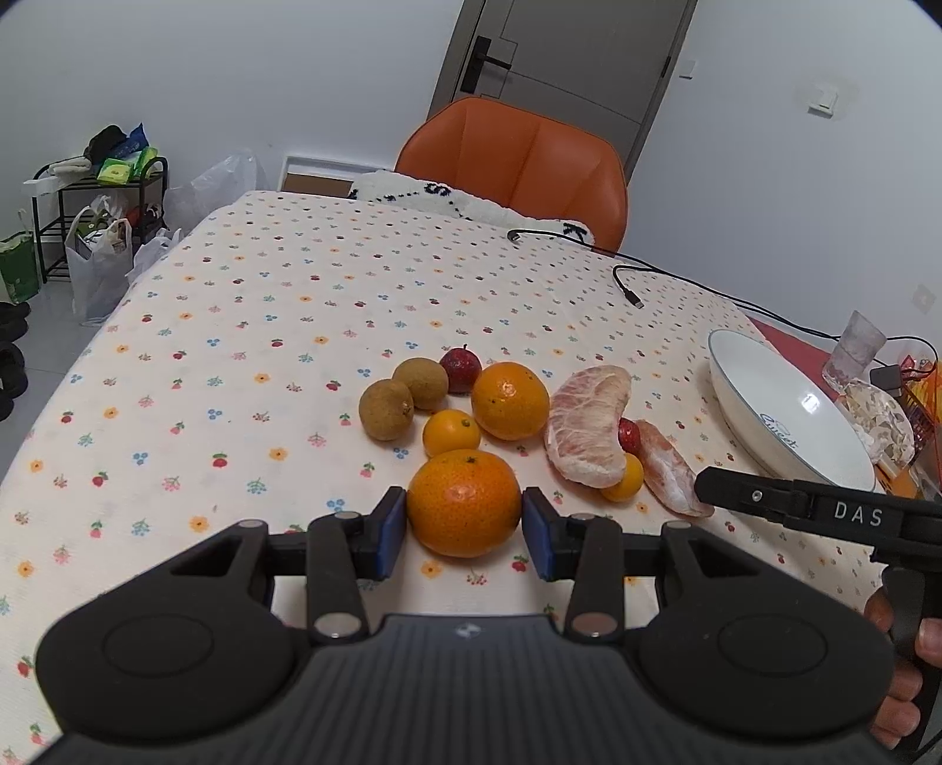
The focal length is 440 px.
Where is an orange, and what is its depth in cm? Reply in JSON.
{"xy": [464, 504], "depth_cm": 13.7}
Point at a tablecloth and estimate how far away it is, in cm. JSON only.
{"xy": [248, 330], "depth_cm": 22.8}
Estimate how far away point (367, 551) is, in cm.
10.0
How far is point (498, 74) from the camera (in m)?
1.29
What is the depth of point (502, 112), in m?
0.80
